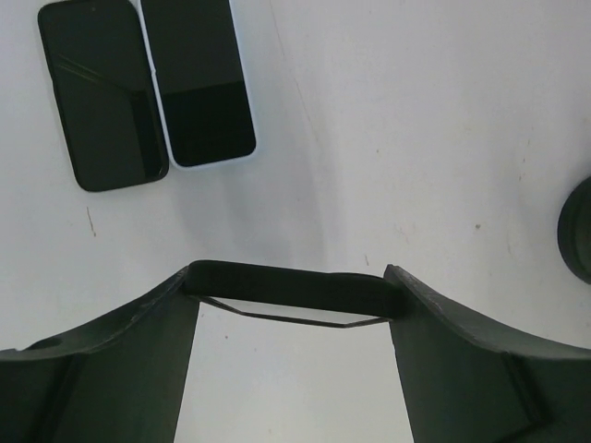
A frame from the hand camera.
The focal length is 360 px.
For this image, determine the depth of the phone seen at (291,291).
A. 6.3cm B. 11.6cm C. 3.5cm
B
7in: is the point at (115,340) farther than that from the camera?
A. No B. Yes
A
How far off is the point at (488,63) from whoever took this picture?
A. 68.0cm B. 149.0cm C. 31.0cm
C
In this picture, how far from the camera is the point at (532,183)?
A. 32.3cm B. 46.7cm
A
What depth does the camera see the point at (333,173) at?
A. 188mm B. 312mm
B
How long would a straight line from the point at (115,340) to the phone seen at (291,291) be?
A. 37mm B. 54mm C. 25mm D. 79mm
B
